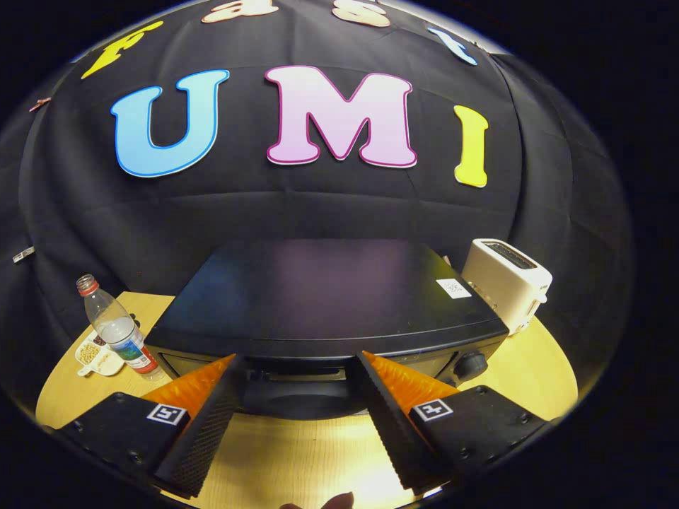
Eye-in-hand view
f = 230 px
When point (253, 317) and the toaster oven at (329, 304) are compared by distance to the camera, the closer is point (253, 317).
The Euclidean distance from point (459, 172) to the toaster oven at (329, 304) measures 0.638 meters.
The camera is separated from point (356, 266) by 0.268 meters.
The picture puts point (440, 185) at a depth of 0.585 meters.
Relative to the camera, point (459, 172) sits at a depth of 0.583 meters.
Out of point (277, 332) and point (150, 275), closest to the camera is point (277, 332).
